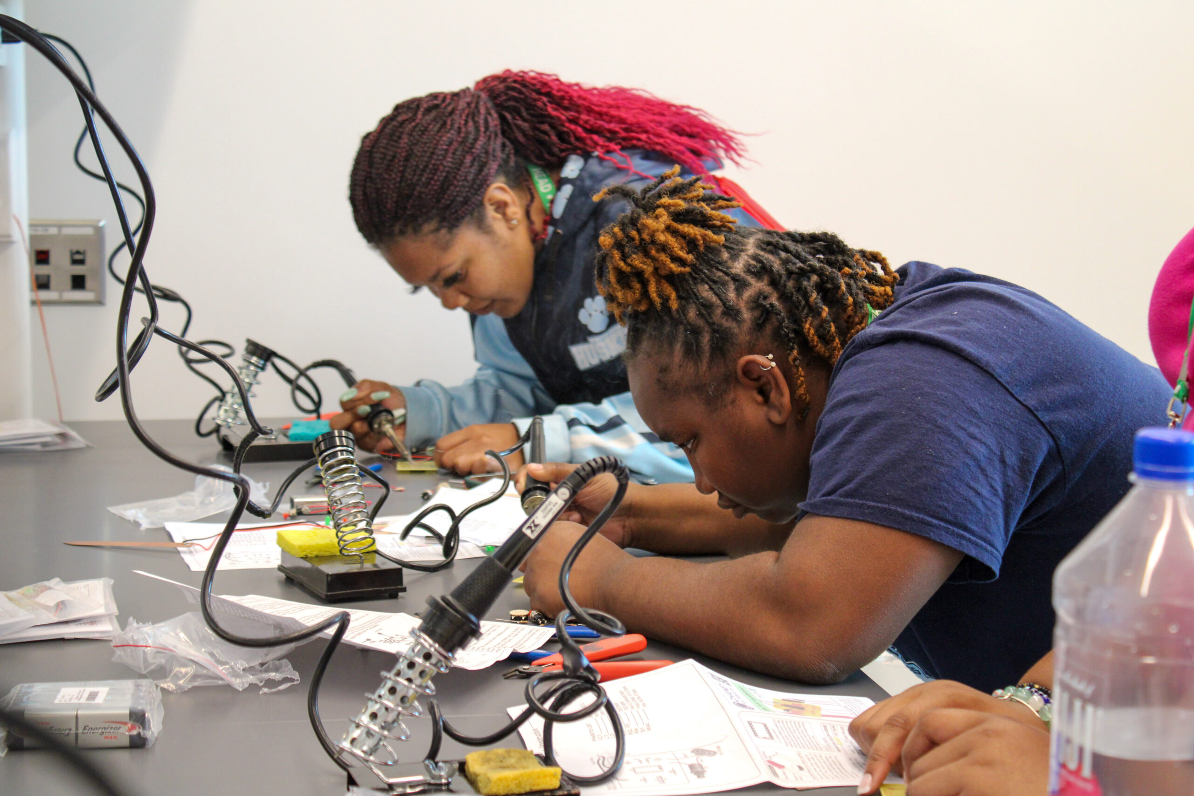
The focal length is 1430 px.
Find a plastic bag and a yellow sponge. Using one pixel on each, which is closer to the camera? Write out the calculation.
Plastic bag: pixel (198, 655), depth ≈ 87.8 cm
Yellow sponge: pixel (309, 542), depth ≈ 107.3 cm
Compare the depths: 87.8 < 107.3
Closer: plastic bag
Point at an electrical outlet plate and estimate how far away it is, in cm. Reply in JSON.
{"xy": [67, 261], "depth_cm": 213.5}
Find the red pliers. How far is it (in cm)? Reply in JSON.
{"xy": [597, 655], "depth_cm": 92.7}
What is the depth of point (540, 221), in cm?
178.1
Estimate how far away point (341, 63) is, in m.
2.18
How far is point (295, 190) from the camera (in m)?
2.18
